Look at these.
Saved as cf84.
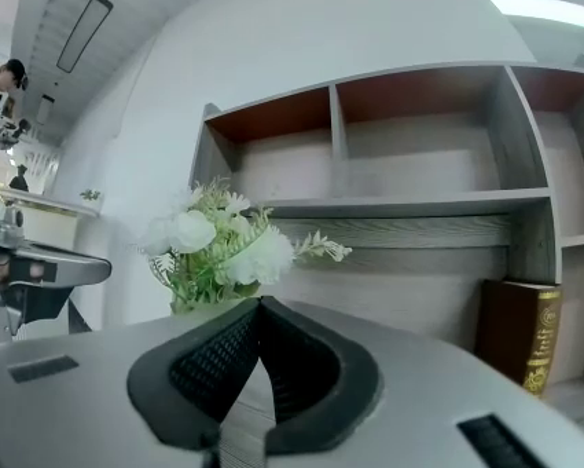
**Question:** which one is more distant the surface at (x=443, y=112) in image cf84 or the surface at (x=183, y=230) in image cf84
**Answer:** surface at (x=443, y=112) in image cf84

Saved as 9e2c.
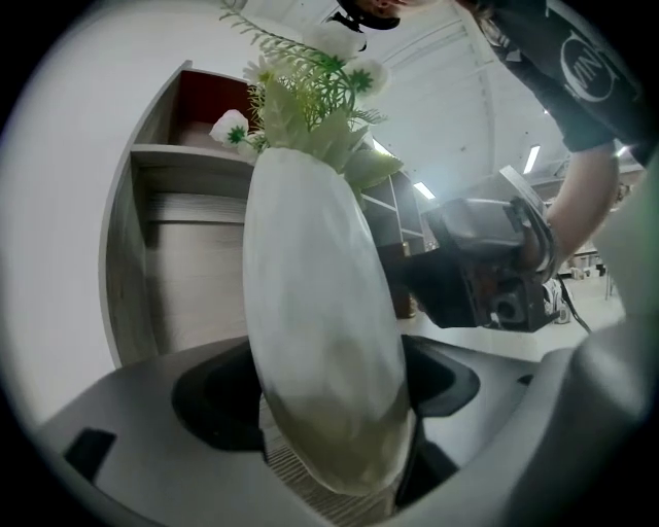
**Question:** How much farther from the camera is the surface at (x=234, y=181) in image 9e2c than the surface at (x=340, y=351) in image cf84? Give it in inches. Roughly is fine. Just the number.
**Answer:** 6

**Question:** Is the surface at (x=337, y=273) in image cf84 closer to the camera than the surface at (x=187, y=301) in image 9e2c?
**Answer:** no

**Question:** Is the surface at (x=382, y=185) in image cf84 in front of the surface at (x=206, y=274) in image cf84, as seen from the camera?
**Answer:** no

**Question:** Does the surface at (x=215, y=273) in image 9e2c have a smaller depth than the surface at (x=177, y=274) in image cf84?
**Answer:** no

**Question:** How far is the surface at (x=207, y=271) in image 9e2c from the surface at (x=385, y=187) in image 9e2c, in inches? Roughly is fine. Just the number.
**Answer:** 22

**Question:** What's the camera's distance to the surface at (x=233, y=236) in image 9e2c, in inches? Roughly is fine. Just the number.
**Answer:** 11

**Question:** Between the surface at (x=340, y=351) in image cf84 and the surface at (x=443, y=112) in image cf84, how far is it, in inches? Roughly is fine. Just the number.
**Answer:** 20

